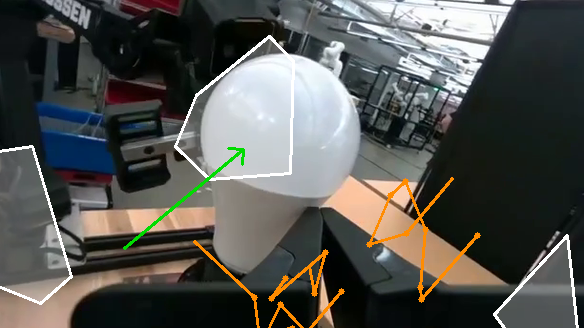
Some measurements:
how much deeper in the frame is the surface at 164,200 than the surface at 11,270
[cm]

168.3

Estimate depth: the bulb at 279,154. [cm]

10.4

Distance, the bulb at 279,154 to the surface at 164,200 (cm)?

221.5

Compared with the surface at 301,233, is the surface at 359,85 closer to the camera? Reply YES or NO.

NO

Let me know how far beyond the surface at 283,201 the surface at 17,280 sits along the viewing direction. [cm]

33.7

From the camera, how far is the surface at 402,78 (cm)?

575.8

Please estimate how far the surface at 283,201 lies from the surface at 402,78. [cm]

623.7

